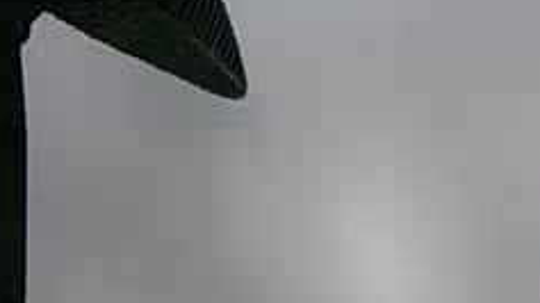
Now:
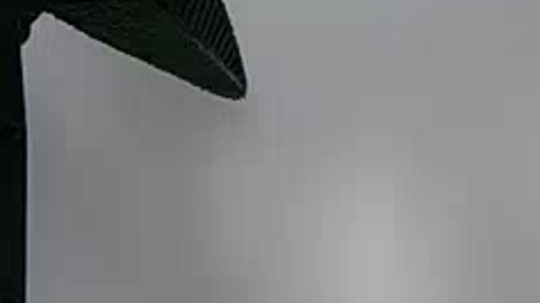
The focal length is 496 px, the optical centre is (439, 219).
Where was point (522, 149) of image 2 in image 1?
[512, 119]
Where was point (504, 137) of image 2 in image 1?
[493, 108]
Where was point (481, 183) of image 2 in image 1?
[472, 153]
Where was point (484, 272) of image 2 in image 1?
[478, 242]
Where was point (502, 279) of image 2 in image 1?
[497, 250]
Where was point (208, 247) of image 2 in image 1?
[203, 212]
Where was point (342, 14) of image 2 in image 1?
out of view
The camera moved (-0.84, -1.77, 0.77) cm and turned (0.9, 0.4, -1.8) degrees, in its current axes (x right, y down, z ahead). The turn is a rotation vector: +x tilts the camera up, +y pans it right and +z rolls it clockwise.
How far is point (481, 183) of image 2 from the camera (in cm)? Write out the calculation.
Same point in image 1: (472, 153)
Lens distortion: small
With the camera's turn undone = (472, 153) rotated by (-0.9, -0.4, 1.8) degrees = (470, 162)
Parallax in y = 162 - 183 = -21 px
Pixels from centre = 162 - 219 = -57 px
Depth = (focal length × move down - pixels from centre × move ahead) / parallax = (496 × (-1.77) - (-57) × 0.77) / (-21) = (-877.92 - (-43.89)) / (-21) = -834.03 / (-21) = 39.7 cm
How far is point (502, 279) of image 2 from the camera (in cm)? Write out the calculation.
Same point in image 1: (497, 250)
Lens distortion: small
With the camera's turn undone = (497, 250) rotated by (-0.9, -0.4, 1.8) degrees = (492, 260)
Parallax in y = 260 - 279 = -19 px
Pixels from centre = 260 - 219 = 41 px
Depth = (focal length × move down - pixels from centre × move ahead) / parallax = (496 × (-1.77) - 41 × 0.77) / (-19) = (-877.92 - 31.57) / (-19) = -909.49 / (-19) = 47.9 cm
